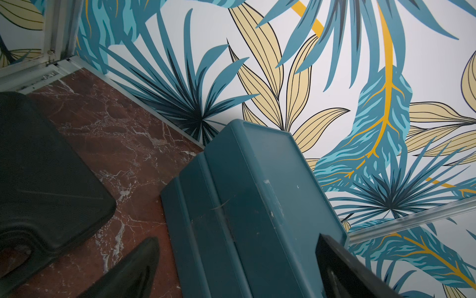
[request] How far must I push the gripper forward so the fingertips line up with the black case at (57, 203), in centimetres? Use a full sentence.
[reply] Along the tool axis, the black case at (57, 203) sits beyond the tool tip by 7.4 cm.
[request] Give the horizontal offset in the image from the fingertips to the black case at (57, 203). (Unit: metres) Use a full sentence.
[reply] With respect to the gripper tips, the lateral displacement of the black case at (57, 203) is 0.196 m to the left.
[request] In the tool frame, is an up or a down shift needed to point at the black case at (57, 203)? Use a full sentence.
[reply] To aim directly at the black case at (57, 203), the end effector must shift, in its own frame, down.
